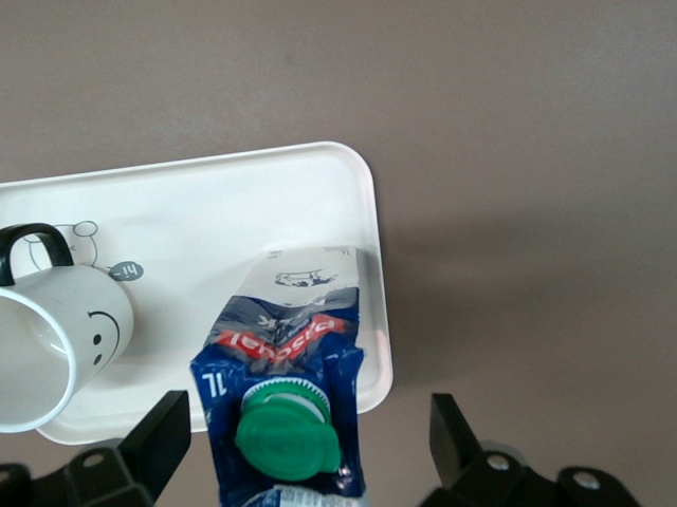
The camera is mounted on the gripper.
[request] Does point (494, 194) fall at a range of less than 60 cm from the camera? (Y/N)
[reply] Y.
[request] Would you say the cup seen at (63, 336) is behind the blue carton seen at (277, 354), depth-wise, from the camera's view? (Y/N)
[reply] Y.
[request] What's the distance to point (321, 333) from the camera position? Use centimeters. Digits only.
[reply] 15.9
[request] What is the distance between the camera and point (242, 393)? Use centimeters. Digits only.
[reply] 13.7
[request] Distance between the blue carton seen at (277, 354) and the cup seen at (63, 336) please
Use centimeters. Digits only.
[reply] 16.6
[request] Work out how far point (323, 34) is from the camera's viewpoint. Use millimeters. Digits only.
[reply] 291
